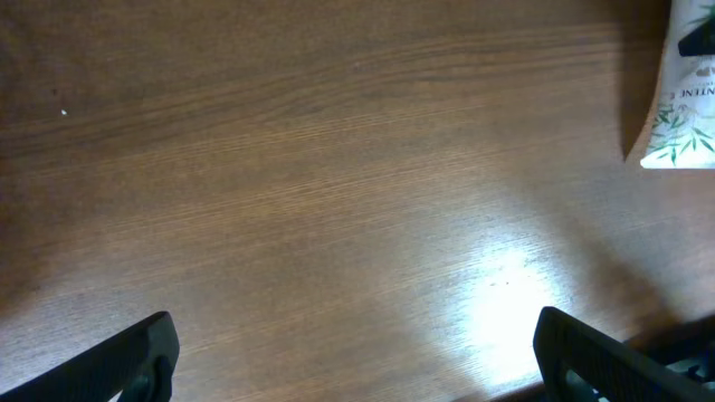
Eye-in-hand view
Need the left-right offset of the pale green packet wrt the fingertips. A rough figure will do. About 312 mm right, I think.
Teleop check — nudging the hand 600 mm forward, would it still be short of the pale green packet? True or false? False.
